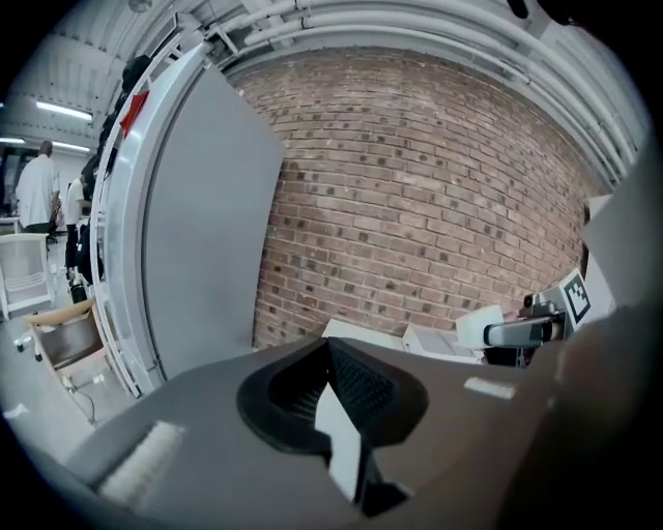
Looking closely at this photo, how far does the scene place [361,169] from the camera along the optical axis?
2.087 ft

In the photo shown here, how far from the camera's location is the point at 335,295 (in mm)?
717

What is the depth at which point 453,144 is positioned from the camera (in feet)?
1.719

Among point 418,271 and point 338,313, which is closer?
point 418,271

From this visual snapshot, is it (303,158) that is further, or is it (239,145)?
(303,158)

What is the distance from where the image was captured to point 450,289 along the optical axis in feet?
1.964

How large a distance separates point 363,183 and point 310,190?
0.245 metres

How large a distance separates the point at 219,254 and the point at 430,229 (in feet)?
2.690

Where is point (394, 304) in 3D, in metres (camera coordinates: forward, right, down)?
(0.661, 0.290, 0.188)

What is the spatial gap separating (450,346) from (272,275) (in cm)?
85.4

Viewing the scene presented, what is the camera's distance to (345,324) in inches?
27.62

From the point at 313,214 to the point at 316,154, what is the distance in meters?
0.306

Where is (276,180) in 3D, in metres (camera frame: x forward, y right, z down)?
(0.645, -0.242, -0.375)

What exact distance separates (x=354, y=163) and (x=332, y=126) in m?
0.251

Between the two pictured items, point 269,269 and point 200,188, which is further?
point 269,269

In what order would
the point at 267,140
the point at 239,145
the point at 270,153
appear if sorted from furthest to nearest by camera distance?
the point at 270,153, the point at 267,140, the point at 239,145

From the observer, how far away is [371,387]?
6.3 centimetres

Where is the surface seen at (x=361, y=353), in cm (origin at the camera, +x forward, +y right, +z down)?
(8.1, 1.8, 5.2)

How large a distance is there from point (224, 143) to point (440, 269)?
36.09 inches

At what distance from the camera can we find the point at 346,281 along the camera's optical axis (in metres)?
0.698

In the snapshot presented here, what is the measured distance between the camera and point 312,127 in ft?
2.173

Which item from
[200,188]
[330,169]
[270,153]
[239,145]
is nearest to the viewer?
[200,188]

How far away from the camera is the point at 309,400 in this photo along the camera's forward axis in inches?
3.20
